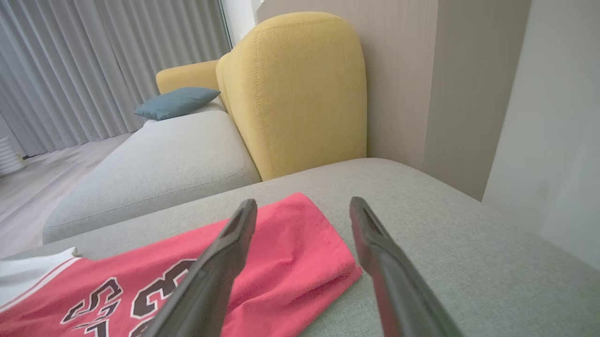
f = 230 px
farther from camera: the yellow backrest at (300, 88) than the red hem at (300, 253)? yep
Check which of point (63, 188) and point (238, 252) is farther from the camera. point (63, 188)
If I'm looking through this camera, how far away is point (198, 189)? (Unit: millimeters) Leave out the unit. 601
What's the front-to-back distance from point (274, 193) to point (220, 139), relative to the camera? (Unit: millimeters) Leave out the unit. 451
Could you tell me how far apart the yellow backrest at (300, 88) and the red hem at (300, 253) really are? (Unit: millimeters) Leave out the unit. 401
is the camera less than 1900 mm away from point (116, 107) nope
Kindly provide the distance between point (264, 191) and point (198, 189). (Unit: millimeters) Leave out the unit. 261
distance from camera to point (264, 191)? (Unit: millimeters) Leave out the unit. 433
